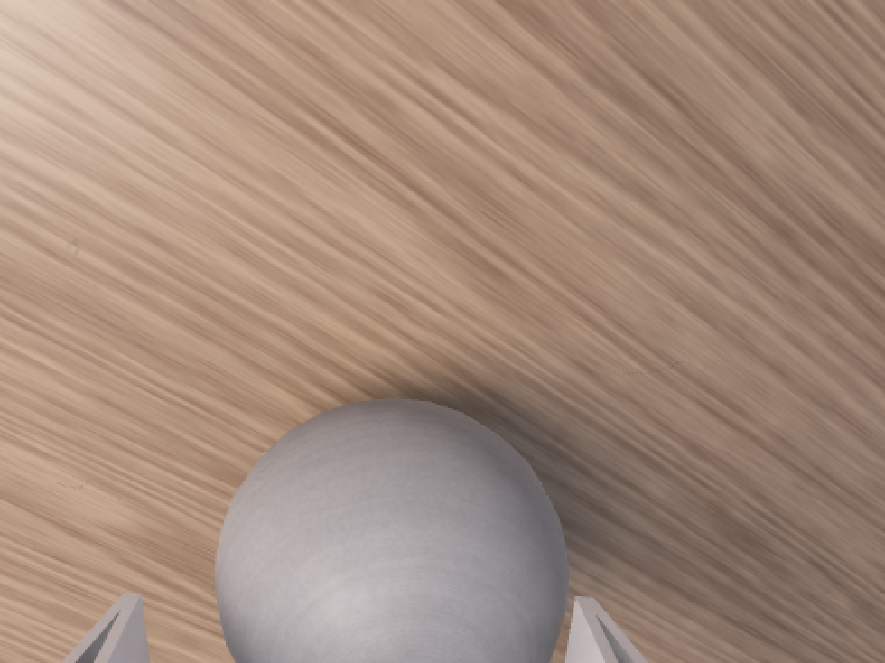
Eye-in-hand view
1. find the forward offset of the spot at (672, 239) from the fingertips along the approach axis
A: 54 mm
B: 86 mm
A
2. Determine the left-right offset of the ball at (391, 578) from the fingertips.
Right by 5 mm
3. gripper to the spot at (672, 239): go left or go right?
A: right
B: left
A
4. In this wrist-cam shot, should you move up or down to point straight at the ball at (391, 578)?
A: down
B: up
B
